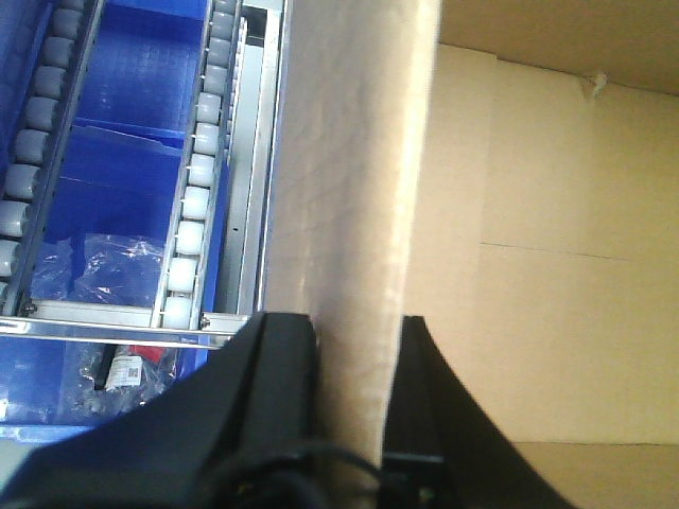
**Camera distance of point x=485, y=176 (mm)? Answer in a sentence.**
Point x=485, y=176 appears at a camera distance of 357 mm.

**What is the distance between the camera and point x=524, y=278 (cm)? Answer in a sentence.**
The range from the camera to point x=524, y=278 is 35.8 cm.

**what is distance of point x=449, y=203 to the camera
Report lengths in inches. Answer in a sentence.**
The distance between the lens and point x=449, y=203 is 13.7 in.

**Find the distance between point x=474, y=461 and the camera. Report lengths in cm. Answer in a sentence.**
The camera is separated from point x=474, y=461 by 7.2 cm.

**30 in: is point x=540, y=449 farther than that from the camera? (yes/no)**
No.

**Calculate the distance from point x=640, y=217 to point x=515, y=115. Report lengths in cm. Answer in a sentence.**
The distance separating point x=640, y=217 and point x=515, y=115 is roughly 12.3 cm.

